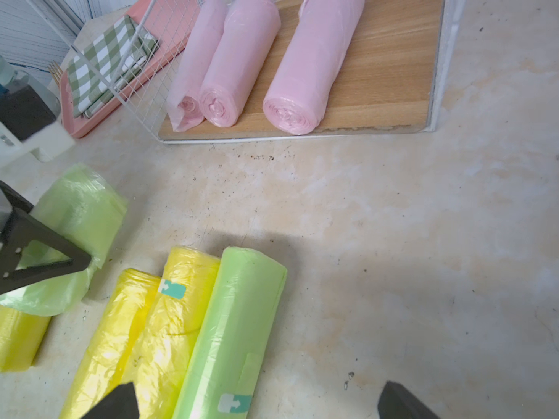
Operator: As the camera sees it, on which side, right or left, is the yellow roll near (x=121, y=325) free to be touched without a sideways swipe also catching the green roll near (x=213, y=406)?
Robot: Left
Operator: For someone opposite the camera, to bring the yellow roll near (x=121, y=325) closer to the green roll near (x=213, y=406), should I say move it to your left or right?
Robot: Left
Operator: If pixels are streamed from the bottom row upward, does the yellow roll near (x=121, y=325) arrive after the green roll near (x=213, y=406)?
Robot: Yes
